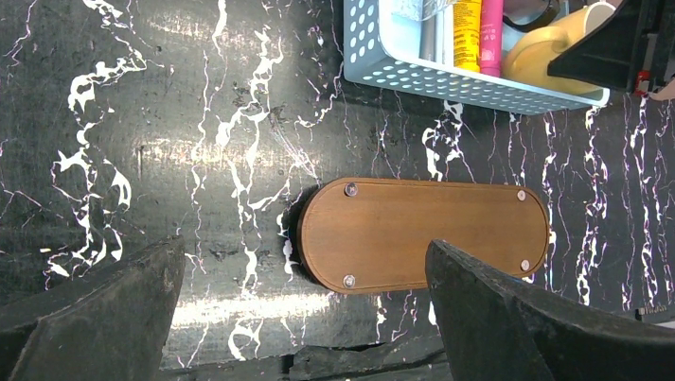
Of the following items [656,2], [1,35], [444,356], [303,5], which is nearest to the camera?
[1,35]

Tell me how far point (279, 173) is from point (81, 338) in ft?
0.914

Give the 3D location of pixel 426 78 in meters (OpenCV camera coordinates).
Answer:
(0.078, -0.099, 0.370)

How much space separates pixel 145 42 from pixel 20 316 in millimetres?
287

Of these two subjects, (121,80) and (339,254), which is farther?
(339,254)

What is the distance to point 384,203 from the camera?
1.219 feet

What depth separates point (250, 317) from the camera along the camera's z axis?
1.088ft

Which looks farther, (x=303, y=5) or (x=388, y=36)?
(x=303, y=5)

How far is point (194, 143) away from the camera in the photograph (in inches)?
12.58

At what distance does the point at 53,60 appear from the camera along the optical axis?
0.275 m

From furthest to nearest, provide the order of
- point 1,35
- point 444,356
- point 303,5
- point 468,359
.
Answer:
point 444,356, point 303,5, point 1,35, point 468,359

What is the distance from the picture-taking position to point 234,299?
32.6 centimetres

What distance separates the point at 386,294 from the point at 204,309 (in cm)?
17.4

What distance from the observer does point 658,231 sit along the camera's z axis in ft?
2.127

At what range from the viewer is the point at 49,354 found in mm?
68

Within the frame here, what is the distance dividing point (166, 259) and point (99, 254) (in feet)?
0.643

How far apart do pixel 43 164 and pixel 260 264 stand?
0.576 feet

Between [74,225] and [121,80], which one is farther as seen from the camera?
[121,80]

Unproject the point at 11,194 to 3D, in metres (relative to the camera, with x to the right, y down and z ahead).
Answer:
(-0.219, 0.002, 0.257)

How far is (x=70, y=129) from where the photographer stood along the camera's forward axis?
0.277m

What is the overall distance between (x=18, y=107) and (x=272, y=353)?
264mm

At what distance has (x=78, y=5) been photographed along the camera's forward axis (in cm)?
28.5

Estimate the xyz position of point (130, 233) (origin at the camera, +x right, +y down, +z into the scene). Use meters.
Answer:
(-0.154, 0.032, 0.292)
